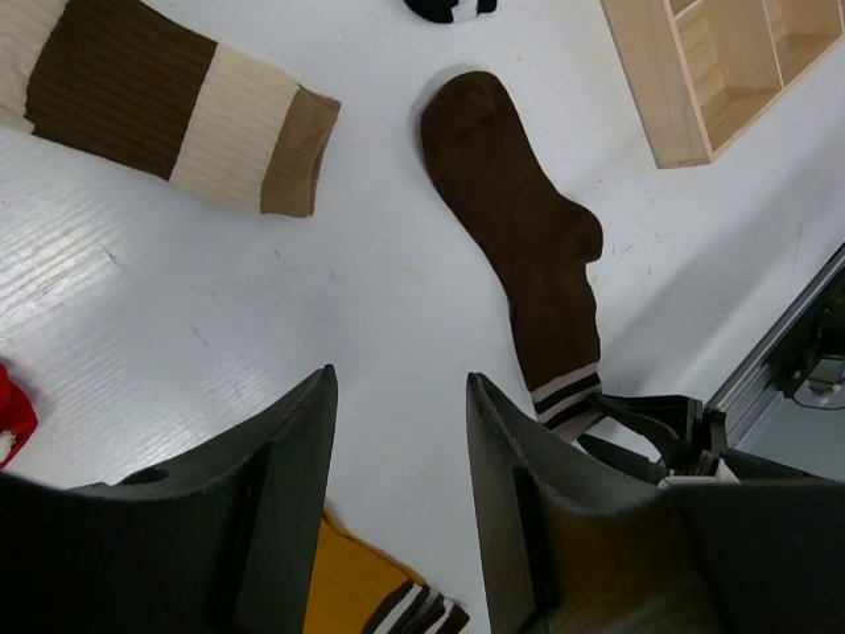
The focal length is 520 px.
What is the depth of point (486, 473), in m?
0.10
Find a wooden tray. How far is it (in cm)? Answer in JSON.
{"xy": [708, 62], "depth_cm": 46.1}
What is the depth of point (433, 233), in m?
0.36
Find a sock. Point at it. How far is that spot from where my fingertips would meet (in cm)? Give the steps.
Where the fingertips would meet: at (400, 382), depth ≈ 14.9 cm
Sock: at (103, 78), depth ≈ 24.9 cm
Ahead = object depth − fingertip depth = 24.9 − 14.9 = 10.0 cm
Right of the fingertips ≈ -14.8 cm
Down from the fingertips ≈ -13.5 cm
Straight-line distance = √(ahead² + right² + down²) = √(10.0² + (-14.8)² + (-13.5)²) = 22.4 cm
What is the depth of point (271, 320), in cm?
31.3
